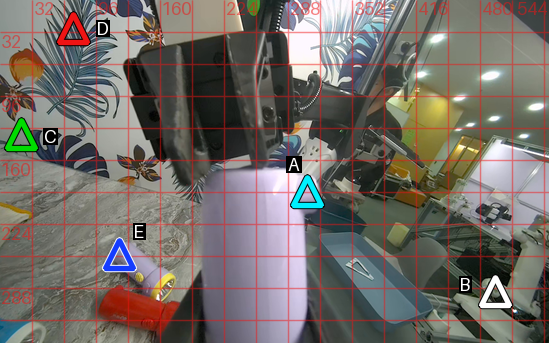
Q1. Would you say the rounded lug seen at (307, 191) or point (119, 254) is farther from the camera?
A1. point (119, 254)

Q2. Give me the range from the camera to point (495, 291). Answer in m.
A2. 0.671

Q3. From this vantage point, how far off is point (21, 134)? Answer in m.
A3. 0.542

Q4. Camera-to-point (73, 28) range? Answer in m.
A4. 0.481

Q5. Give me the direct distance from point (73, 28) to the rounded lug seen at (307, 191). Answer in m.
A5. 0.741

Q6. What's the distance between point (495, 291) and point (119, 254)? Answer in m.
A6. 0.956

